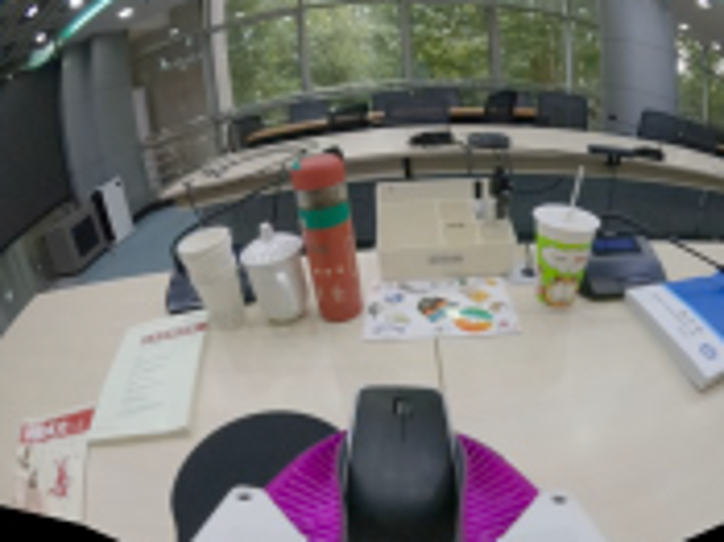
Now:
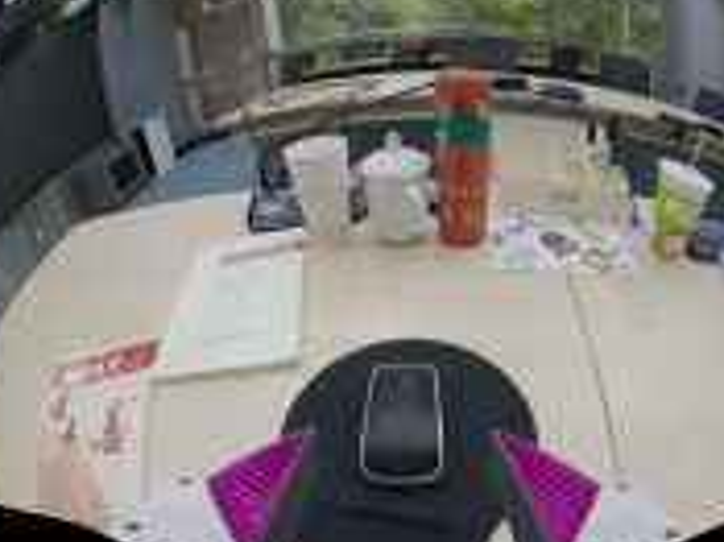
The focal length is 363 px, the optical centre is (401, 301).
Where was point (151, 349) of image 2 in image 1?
[87, 416]
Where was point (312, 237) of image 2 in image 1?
[212, 319]
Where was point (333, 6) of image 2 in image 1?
[285, 62]
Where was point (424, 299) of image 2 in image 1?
[294, 374]
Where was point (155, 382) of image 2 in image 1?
[90, 443]
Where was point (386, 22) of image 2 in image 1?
[337, 76]
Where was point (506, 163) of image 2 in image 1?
[389, 232]
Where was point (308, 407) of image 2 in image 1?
[190, 469]
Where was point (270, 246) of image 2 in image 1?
[178, 328]
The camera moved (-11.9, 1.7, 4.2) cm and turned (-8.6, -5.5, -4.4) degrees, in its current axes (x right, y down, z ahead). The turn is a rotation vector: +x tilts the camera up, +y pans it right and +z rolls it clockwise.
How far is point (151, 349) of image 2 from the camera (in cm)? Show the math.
Match in image 1: (87, 416)
Lens distortion: too large to triangulate
Depth ≈ 36.3 cm
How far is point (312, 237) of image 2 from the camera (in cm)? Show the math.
Match in image 1: (212, 319)
Lens distortion: too large to triangulate
Depth ≈ 48.7 cm
